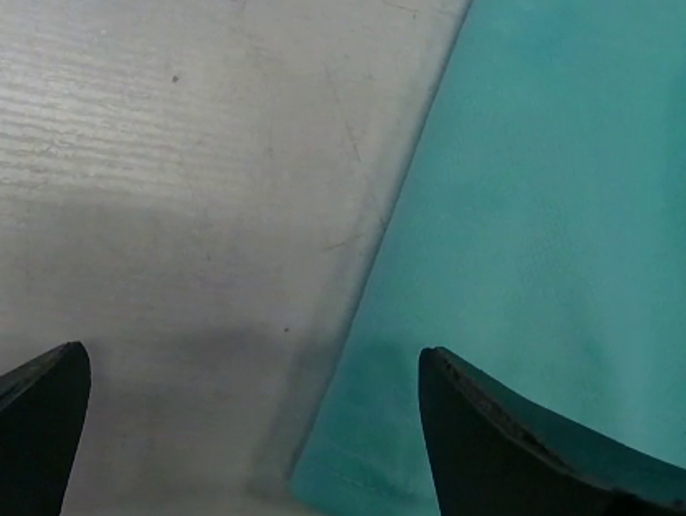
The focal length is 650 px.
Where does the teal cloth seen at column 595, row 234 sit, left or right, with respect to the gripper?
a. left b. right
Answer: b.
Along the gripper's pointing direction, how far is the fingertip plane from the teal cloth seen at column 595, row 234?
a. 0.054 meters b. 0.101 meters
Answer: a.
